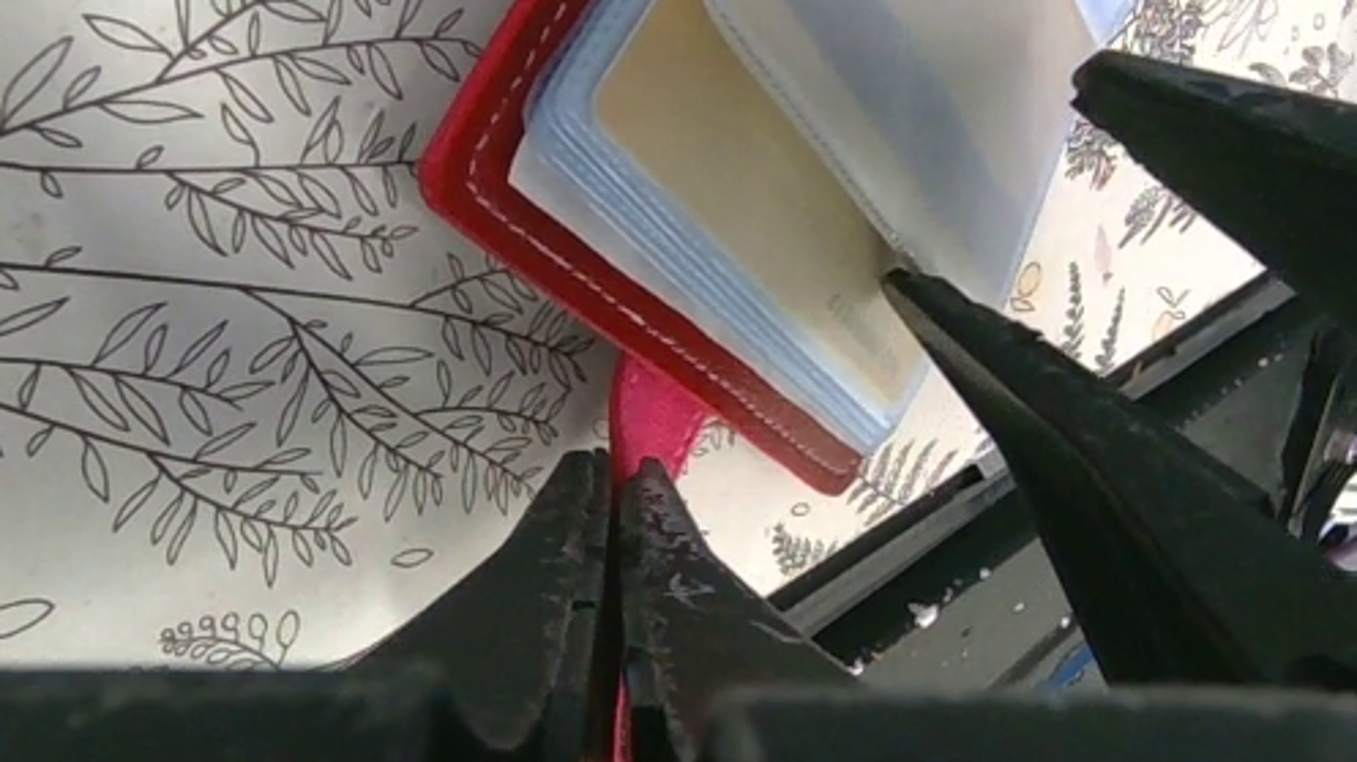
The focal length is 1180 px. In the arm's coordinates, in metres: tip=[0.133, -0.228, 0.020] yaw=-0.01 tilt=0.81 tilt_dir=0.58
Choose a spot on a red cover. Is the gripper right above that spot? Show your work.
Red cover: pixel (465, 165)
Going straight down, the gripper lands at: (554, 440)
Gap right in the picture ≈ -0.017 m
Gap up in the picture ≈ 0.044 m
Picture right, in the arm's axes = (cos(yaw), sin(yaw)) = (cos(-0.01), sin(-0.01)) = (1.000, -0.010)
Picture up, in the arm's axes = (-sin(yaw), cos(yaw)) = (0.010, 1.000)
Move = gap right × picture right + gap up × picture up = -0.017 × (1.000, -0.010) + 0.044 × (0.010, 1.000) = (-0.017, 0.044) m
Goal = tip + move = (0.133, -0.228) + (-0.017, 0.044) = (0.116, -0.184) m
Distance to move = √((-0.017)² + 0.044²) = 0.047 m
Lined up (within 0.02 m)? 0.047 ≥ 0.02, so no
